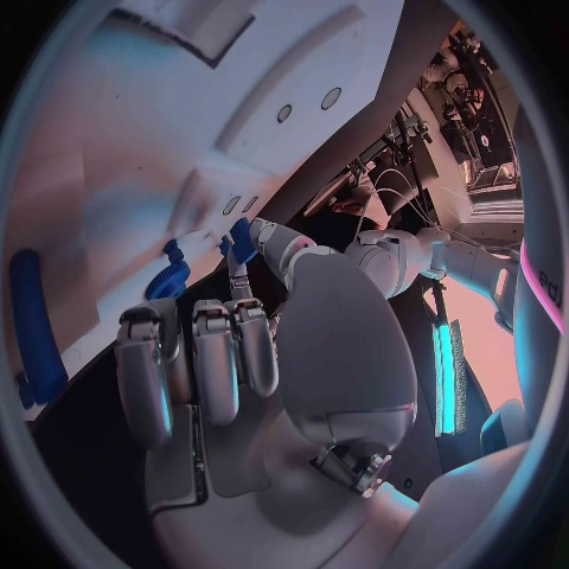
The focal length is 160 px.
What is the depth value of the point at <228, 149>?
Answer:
0.084 meters
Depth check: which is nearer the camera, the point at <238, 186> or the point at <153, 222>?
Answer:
The point at <153, 222>
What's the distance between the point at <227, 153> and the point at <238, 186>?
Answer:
0.044 meters
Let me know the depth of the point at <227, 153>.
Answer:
0.086 meters
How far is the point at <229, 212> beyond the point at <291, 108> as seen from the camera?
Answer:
0.075 meters
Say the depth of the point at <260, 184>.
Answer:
0.157 meters
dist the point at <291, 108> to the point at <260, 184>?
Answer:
0.079 meters
